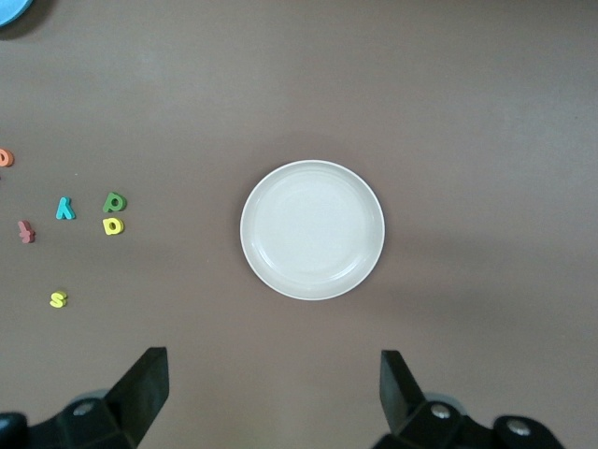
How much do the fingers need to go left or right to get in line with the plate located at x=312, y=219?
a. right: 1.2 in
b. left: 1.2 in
a.
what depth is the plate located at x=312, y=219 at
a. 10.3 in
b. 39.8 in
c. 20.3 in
c.
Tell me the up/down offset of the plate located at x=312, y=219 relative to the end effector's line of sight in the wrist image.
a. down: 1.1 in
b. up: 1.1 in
b.
